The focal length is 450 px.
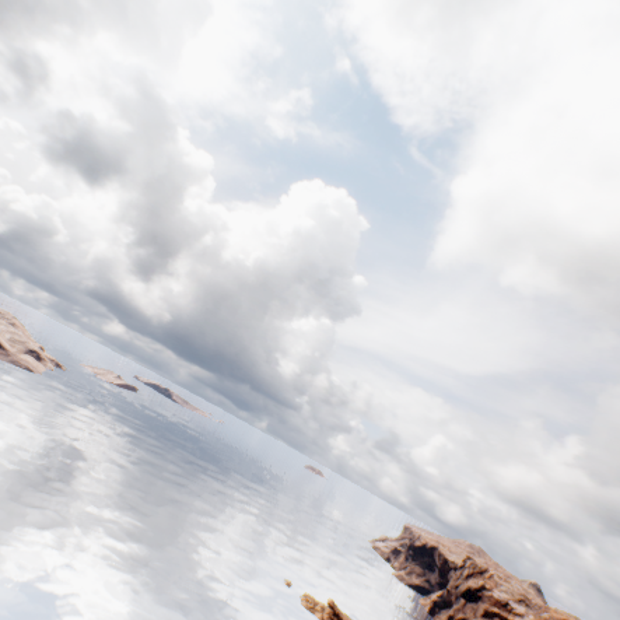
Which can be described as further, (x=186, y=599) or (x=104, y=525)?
(x=104, y=525)

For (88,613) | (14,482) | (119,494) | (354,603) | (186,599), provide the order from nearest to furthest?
1. (88,613)
2. (186,599)
3. (14,482)
4. (119,494)
5. (354,603)

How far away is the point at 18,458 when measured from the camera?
5841 centimetres

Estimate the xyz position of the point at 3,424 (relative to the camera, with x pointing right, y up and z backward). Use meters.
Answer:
(-50.73, -19.23, -67.62)

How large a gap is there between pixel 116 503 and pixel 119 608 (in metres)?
25.9

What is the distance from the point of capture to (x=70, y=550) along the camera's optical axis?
43.4 m

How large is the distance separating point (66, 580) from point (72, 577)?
921 mm

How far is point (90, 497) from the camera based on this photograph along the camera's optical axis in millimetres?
59135

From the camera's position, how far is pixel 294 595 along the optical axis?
218 feet

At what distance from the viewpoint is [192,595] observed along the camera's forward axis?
4899cm

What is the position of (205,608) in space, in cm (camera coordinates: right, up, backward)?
(-1198, -3348, -4789)

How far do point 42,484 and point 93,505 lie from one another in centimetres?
718

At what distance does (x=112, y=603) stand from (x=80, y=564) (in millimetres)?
5860

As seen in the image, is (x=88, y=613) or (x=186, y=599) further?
(x=186, y=599)

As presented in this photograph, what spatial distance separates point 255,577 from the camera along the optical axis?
64.8m

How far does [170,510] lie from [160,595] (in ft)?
94.8

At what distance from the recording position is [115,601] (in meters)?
39.6

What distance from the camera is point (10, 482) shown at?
50.3 m

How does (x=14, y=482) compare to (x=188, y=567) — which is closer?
(x=14, y=482)

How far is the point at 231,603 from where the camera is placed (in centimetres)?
5231

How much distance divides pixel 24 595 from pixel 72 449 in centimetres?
4541

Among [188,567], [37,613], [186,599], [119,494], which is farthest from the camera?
[119,494]

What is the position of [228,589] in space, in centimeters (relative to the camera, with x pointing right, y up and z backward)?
(-1078, -3627, -5564)
